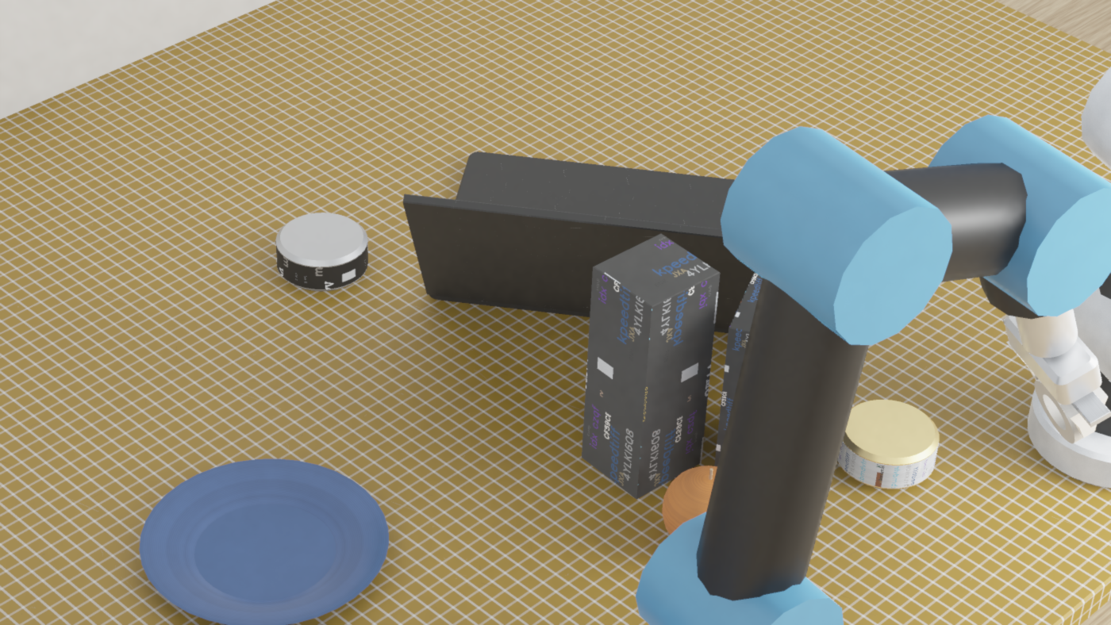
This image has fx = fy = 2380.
### Distance from camera: which is greater, pixel (347, 284) or the box near (648, 364)?
Pixel (347, 284)

### What is the Euclidean distance between the box near (648, 364) and the plate near (263, 542)? Give it in centimetres.
34 cm

### Guess how far the can near (321, 251) is from the lens. Give it in centimetres.
219 cm

### Tell me the distance from the camera to the plate near (263, 542). Give it in centimetres.
192 cm

### Depth to pixel (809, 535), please. Give it in centimetres.
166 cm

### Give the depth of pixel (759, 191) relative to the camera. Give it in centimetres.
154 cm

